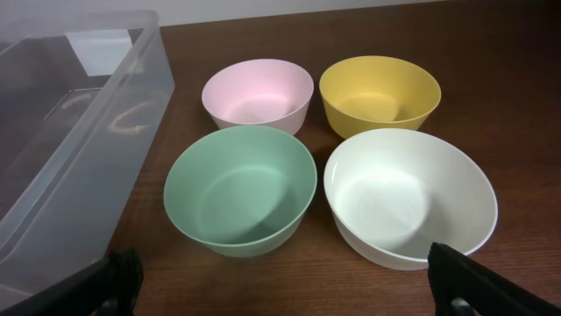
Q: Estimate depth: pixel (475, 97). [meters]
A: ~0.34 m
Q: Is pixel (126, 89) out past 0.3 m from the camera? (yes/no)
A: No
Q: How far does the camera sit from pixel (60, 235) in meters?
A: ~0.18 m
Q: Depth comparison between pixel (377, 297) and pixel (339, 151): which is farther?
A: Pixel (339, 151)
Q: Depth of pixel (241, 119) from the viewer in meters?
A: ~0.34 m
